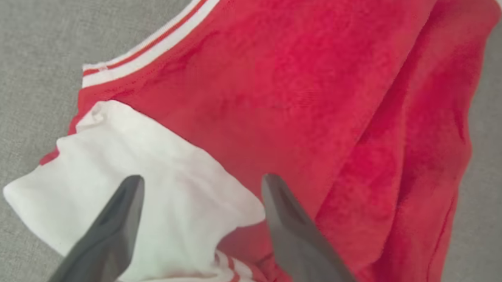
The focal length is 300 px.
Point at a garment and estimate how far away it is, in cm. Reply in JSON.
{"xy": [304, 81], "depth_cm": 16.0}
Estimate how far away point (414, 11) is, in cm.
14.8
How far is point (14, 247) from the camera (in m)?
0.201
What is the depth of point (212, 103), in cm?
17.4
